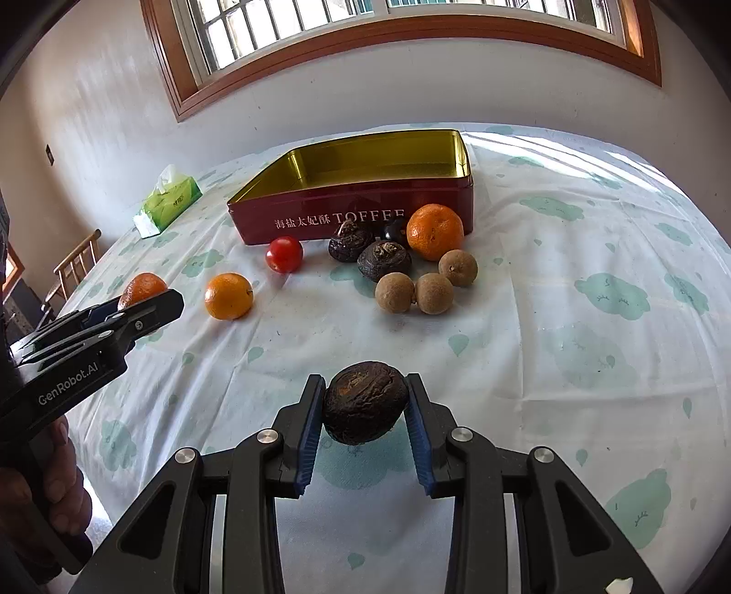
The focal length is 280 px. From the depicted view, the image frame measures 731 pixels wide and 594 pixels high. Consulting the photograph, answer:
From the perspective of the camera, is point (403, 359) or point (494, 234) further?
point (494, 234)

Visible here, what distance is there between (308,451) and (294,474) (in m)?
0.01

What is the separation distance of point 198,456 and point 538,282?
205mm

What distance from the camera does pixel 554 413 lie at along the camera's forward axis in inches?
4.31

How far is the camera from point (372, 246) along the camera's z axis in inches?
7.66

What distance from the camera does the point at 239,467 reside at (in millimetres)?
62

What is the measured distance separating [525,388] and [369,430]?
8.4cm

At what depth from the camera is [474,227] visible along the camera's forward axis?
8.62 inches

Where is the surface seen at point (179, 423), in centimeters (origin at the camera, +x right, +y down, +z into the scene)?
(-12.2, 7.4, 14.6)

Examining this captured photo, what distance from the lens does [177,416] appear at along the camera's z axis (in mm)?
150

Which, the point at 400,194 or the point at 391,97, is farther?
the point at 391,97

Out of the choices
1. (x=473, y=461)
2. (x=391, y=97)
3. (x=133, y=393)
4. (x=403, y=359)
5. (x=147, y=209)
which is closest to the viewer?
(x=473, y=461)

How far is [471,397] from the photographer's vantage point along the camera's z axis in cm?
12.7

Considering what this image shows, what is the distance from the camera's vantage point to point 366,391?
0.10 meters

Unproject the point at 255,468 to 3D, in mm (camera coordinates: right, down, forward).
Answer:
(-29, 42, 63)

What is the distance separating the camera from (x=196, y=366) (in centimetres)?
17.6

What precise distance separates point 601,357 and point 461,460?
12.1cm

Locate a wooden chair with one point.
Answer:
(75, 262)

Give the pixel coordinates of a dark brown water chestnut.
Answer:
[364,402]
